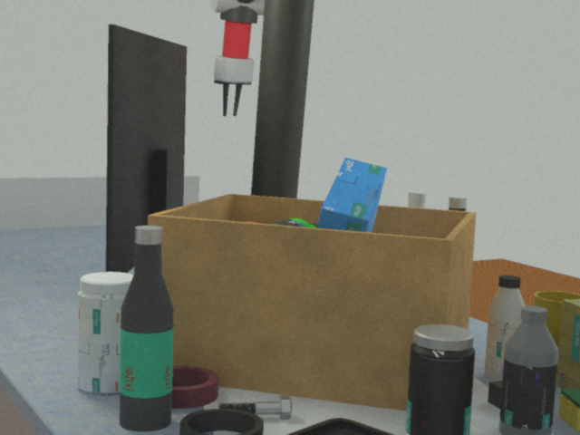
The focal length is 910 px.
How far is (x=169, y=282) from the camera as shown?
120.8 centimetres

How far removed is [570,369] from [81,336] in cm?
65.1

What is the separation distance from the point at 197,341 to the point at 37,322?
41.6 cm

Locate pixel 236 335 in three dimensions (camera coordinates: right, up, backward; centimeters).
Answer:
(-7.0, -15.4, -118.9)

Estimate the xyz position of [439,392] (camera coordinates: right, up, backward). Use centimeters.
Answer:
(16.6, -19.5, -100.6)

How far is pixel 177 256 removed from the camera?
1.200 metres

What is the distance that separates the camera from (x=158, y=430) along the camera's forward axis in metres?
1.050

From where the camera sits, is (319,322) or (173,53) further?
(173,53)

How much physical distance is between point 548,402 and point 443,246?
0.719ft

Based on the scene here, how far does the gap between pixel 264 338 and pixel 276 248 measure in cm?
11.9

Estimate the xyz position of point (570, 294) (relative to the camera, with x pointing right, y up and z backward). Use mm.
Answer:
(415, -113, -1332)

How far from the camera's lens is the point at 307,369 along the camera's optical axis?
3.822 feet

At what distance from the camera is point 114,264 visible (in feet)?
4.472

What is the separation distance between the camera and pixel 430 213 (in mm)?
1386

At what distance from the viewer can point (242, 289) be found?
3.866ft

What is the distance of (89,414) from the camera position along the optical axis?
1093 millimetres

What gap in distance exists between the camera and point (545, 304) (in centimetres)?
128.3

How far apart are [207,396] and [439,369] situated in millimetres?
303

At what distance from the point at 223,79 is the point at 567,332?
104.6 centimetres

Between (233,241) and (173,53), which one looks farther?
(173,53)
